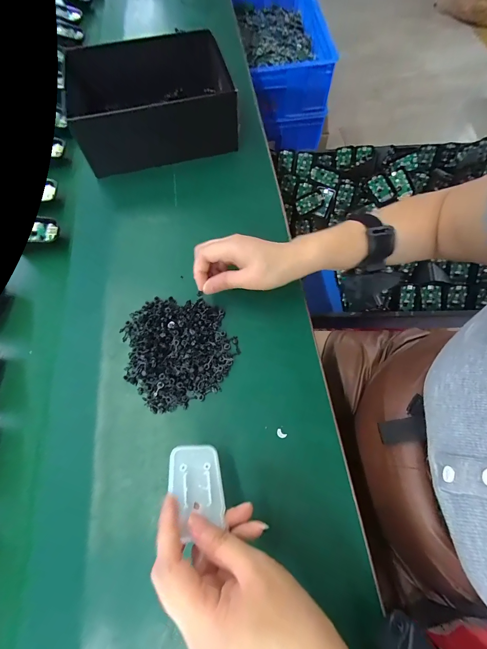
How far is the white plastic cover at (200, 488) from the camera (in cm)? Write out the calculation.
Edge pixels: (177, 446), (190, 542)
Real size ≈ 7.9 cm
Size in the image = √((190 - 177)² + (542 - 446)²) = 97 px
Focal length ≈ 290 px
Distance = focal length × real size / size in the image = 290 × 7.9 / 97 = 23.6 cm
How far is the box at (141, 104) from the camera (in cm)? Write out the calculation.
Edge pixels: (66, 116), (237, 92)
Real size ≈ 26.5 cm
Size in the image = √((237 - 66)² + (116 - 92)²) = 173 px
Distance = focal length × real size / size in the image = 290 × 26.5 / 173 = 44.4 cm
